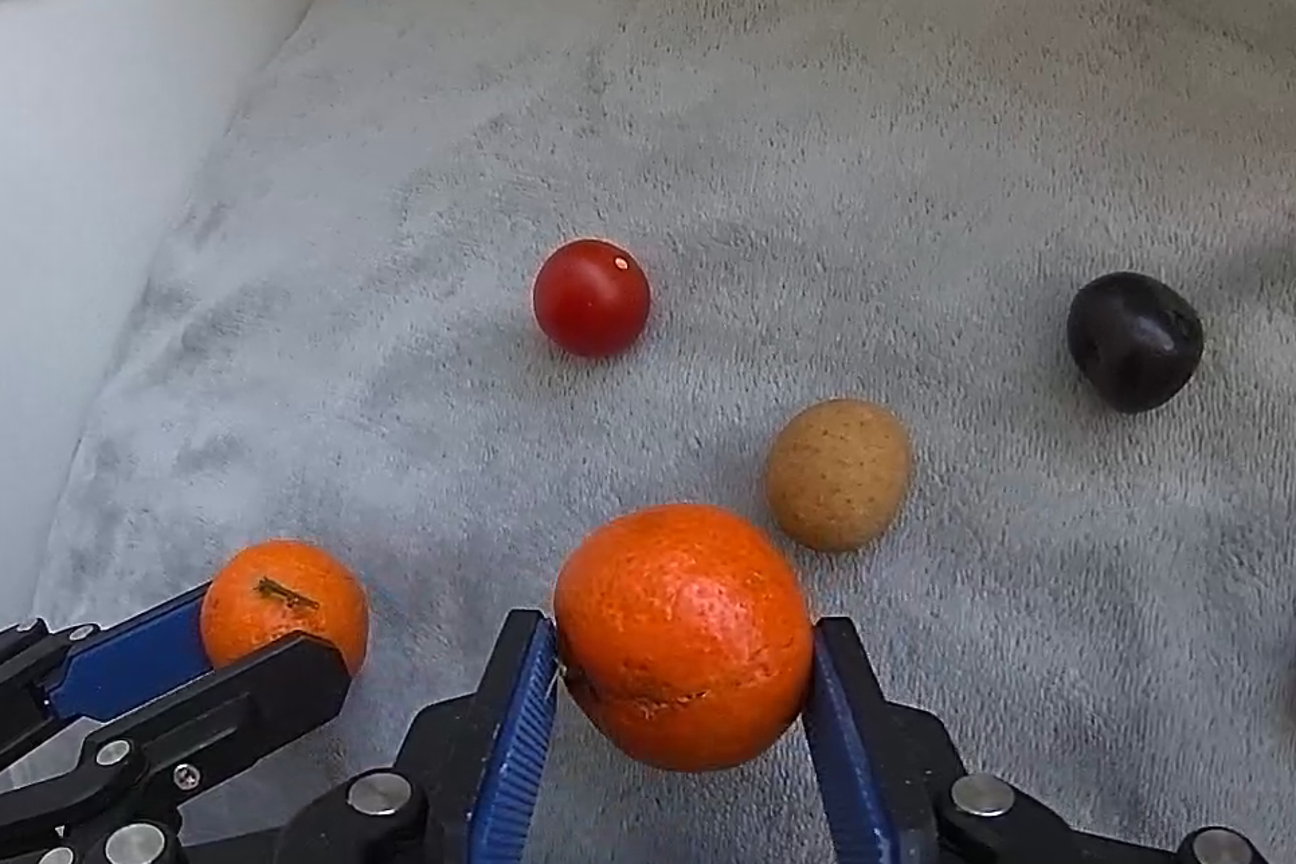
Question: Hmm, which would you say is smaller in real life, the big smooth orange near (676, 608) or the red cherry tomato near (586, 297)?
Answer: the red cherry tomato

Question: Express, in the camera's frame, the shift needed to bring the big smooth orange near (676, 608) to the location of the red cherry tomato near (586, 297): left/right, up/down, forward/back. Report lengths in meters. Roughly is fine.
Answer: left 0.02 m, then up 0.05 m, then forward 0.07 m

